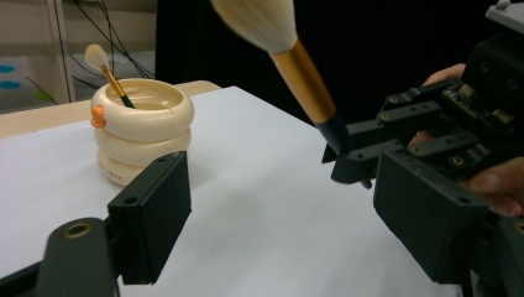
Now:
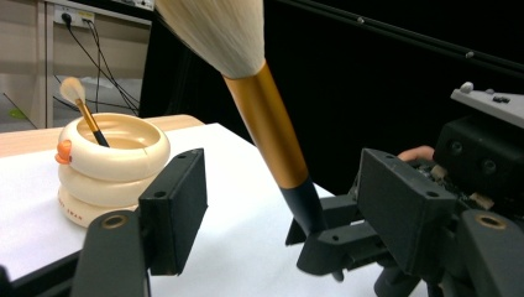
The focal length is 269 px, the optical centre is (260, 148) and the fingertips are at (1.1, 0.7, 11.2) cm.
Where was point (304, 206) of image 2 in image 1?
[335, 133]
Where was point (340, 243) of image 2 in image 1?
[364, 159]
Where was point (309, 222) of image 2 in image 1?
[339, 144]
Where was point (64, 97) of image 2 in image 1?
[89, 64]
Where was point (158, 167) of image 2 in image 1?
[184, 127]
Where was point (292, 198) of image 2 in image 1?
[325, 129]
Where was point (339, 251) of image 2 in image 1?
[363, 166]
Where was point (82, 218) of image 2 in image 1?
[121, 177]
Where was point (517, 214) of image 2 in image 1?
out of view
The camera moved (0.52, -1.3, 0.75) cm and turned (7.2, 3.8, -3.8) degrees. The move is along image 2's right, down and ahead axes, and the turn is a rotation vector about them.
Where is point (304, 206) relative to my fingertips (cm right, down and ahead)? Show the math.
Match in image 1: (335, 133)
Lens distortion: small
Without the rotation = (335, 133) rotated by (-7.2, -3.8, 3.8) degrees = (316, 171)
Shift in y = 171 − 206 = -35 px
Pixels from centre = 171 − 148 = 23 px
Depth = (focal length × move down − pixels from centre × move ahead) / shift = (269 × (-1.3) − 23 × 0.75) / (-35) = (-349.7 − 17.25) / (-35) = -366.95 / (-35) = 10.5 cm
Right of the camera = (x − centre x) × depth / focal length = (304 − 260) × 10.5 / 269 = 1.7 cm
Down from the camera = (y − centre y) × depth / focal length = (206 − 148) × 10.5 / 269 = 2.3 cm
From the fingertips = (right, down, depth) − fingertips = (1.7, 2.3, 10.5) − (1.1, 0.7, 11.2) = (0.6, 1.6, -0.7) cm
Would closing now pinch that exact spot? maybe
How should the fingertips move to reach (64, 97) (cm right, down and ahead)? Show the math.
Match in image 1: (89, 64)
Lens distortion: small
Without the rotation = (89, 64) rotated by (-7.2, -3.8, 3.8) degrees = (74, 85)
Shift in y = 85 − 97 = -12 px
Pixels from centre = 85 − 148 = -63 px
Depth = (focal length × move down − pixels from centre × move ahead) / shift = (269 × (-1.3) − (-63) × 0.75) / (-12) = (-349.7 − (-47.25)) / (-12) = -302.45 / (-12) = 25.2 cm
Right of the camera ≈ -18.6 cm
Down from the camera ≈ -4.8 cm
From the fingertips = (right, down, depth) − fingertips = (-18.6, -4.8, 25.2) − (1.1, 0.7, 11.2) = (-19.7, -5.5, 14.0) cm
Would closing now pinch that exact spot? no
